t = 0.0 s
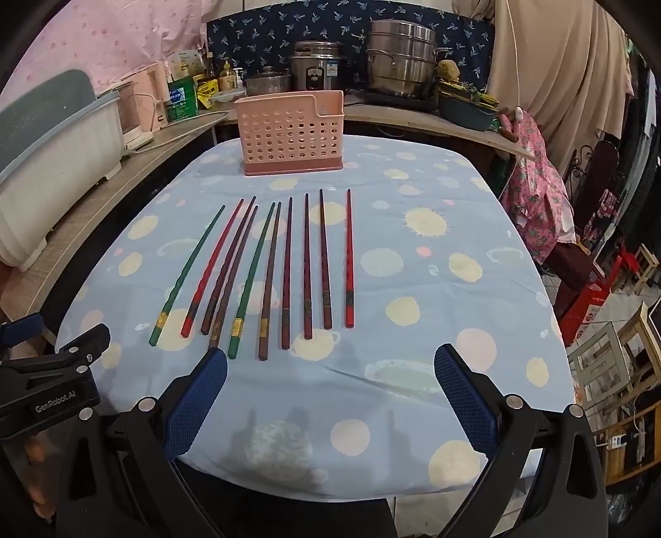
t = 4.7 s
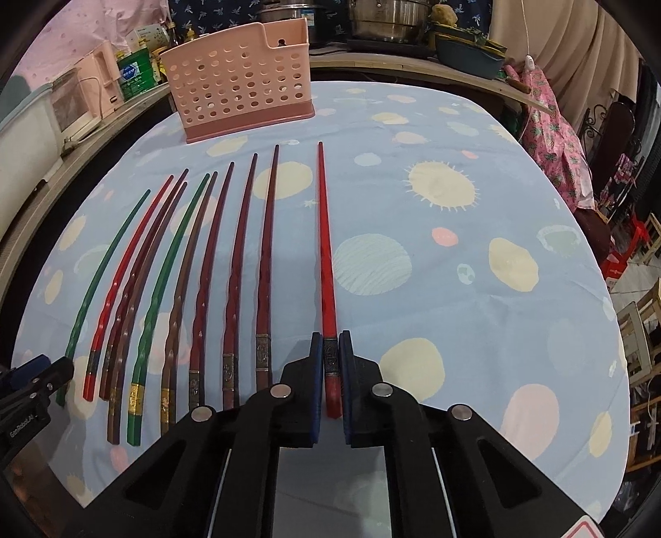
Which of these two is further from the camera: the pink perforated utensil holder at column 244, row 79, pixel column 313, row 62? Pixel column 313, row 62.
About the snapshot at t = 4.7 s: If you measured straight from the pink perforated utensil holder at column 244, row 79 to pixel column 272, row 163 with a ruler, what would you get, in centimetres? 13.9cm.
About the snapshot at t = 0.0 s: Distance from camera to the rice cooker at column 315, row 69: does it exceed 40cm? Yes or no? Yes.
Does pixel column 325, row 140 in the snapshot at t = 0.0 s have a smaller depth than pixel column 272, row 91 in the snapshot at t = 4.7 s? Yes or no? No.
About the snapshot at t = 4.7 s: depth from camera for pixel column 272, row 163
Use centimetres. 22.1cm.
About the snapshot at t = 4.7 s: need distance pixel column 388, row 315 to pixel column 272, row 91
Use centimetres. 29.4cm.
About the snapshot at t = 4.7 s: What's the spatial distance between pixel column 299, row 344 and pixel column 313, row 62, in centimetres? 62.8cm.
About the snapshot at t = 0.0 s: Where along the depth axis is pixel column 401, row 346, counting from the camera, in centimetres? 21.9cm.
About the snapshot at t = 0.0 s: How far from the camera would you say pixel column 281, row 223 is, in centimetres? 33.5cm.
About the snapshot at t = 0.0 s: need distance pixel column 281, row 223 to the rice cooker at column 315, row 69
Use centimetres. 84.0cm.
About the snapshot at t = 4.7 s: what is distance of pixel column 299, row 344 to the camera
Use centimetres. 13.0cm.
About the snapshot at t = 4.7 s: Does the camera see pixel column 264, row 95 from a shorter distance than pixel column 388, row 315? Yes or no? No.
